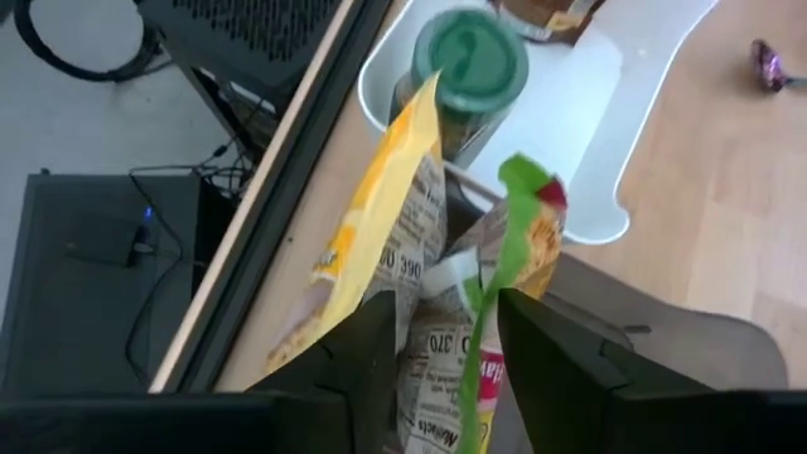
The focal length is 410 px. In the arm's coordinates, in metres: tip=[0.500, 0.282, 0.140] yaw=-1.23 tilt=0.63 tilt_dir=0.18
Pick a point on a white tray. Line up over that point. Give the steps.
White tray: pixel (573, 125)
Spot straight below the gripper: (437, 305)
Gap right in the picture ≈ 0.116 m
Gap up in the picture ≈ 0.132 m
Picture right, in the arm's axes = (cos(yaw), sin(yaw)) = (cos(-1.23), sin(-1.23)) = (0.334, -0.942)
Picture up, in the arm's axes = (-sin(yaw), cos(yaw)) = (0.942, 0.334)
Move = gap right · picture right + gap up · picture up = 0.116 · (0.334, -0.942) + 0.132 · (0.942, 0.334) = (0.163, -0.065) m
New position = tip + move = (0.500, 0.282) + (0.163, -0.065) = (0.663, 0.217) m
Length of the move = √(0.163² + (-0.065)²) = 0.175 m
Lined up to begin with (within 0.02 m)? 0.175 ≥ 0.02, so no
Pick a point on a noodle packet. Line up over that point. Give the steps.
Noodle packet: pixel (387, 244)
Spot straight below the gripper: (437, 305)
Gap right in the picture ≈ -0.016 m
Gap up in the picture ≈ 0.015 m
Picture right, in the arm's axes = (cos(yaw), sin(yaw)) = (cos(-1.23), sin(-1.23)) = (0.334, -0.942)
Picture up, in the arm's axes = (-sin(yaw), cos(yaw)) = (0.942, 0.334)
Move = gap right · picture right + gap up · picture up = -0.016 · (0.334, -0.942) + 0.015 · (0.942, 0.334) = (0.009, 0.020) m
New position = tip + move = (0.500, 0.282) + (0.009, 0.020) = (0.509, 0.302) m
Length of the move = √(0.009² + 0.020²) = 0.022 m
Lined up to begin with (within 0.02 m)? 0.022 ≥ 0.02, so no
